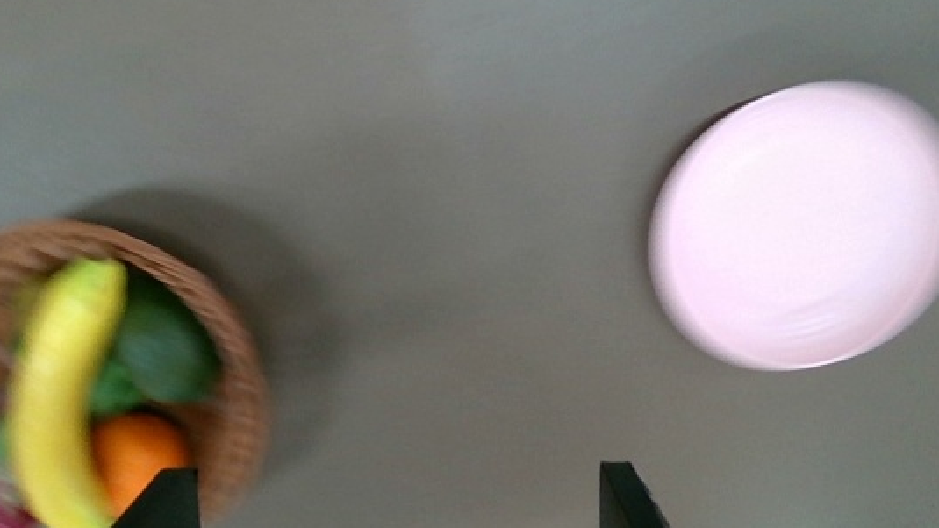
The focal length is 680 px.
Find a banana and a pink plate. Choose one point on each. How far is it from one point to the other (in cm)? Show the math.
Banana: at (76, 314), depth ≈ 41.1 cm
Pink plate: at (809, 225), depth ≈ 47.3 cm
Difference in the image plane ≈ 48.3 cm
Depth difference = 47.3 - 41.1 = 6.2 cm
Distance = √(difference in the image plane² + depth difference²) = √(48.3² + 6.2²) = 48.7 cm
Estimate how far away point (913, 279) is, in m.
0.469
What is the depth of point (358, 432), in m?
0.525
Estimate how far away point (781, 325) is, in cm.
48.4
